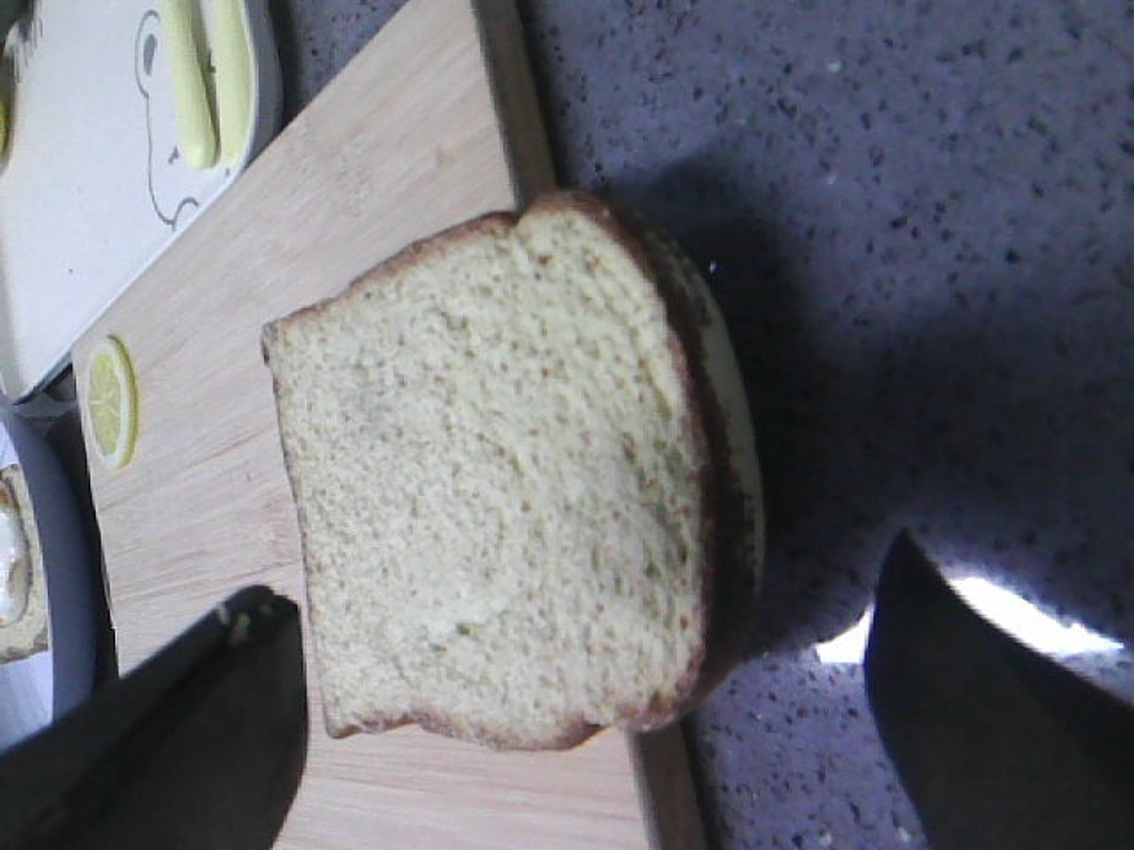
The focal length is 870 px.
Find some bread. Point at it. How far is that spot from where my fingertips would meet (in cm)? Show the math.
Where the fingertips would meet: pixel (583, 643), depth ≈ 11.7 cm
Bread: pixel (498, 480), depth ≈ 18.2 cm
Ahead = object depth - fingertip depth = 18.2 - 11.7 = 6.5 cm
Right of the fingertips ≈ -1.6 cm
Down from the fingertips ≈ -1.6 cm
Distance = √(ahead² + right² + down²) = √(6.5² + (-1.6)² + (-1.6)²) = 6.9 cm
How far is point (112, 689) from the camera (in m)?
0.088
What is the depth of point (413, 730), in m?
0.244
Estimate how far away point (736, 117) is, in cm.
17.7
